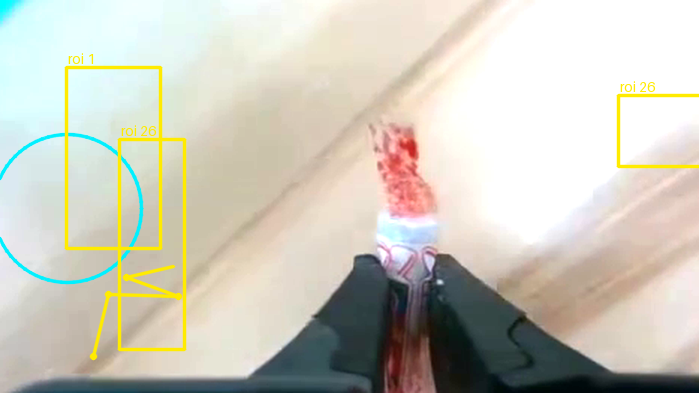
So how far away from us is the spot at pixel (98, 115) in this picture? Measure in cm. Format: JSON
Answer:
{"value_cm": 14.4}
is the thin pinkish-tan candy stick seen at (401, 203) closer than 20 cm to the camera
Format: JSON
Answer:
{"value": true}
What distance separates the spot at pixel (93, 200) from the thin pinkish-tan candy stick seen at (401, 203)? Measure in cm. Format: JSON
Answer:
{"value_cm": 9.4}
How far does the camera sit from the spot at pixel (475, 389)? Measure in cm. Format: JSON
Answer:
{"value_cm": 7.0}
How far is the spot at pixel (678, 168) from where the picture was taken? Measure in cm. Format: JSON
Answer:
{"value_cm": 11.8}
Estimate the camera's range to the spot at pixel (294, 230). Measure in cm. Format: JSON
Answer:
{"value_cm": 13.4}
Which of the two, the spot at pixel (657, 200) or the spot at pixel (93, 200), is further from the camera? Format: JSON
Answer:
{"value": "spot at pixel (93, 200)"}
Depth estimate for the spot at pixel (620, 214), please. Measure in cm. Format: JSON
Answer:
{"value_cm": 12.1}
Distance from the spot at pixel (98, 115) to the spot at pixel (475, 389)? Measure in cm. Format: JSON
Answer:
{"value_cm": 12.9}
